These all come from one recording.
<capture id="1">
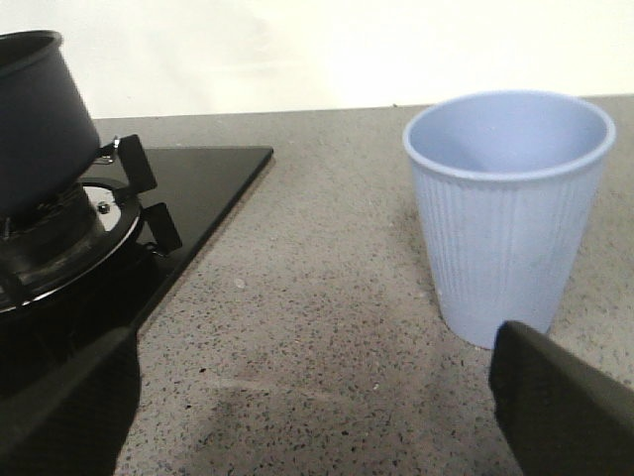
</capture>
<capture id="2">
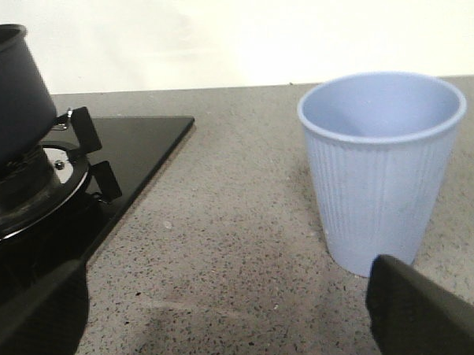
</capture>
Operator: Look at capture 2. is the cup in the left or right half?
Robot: right
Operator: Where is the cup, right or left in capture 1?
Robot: right
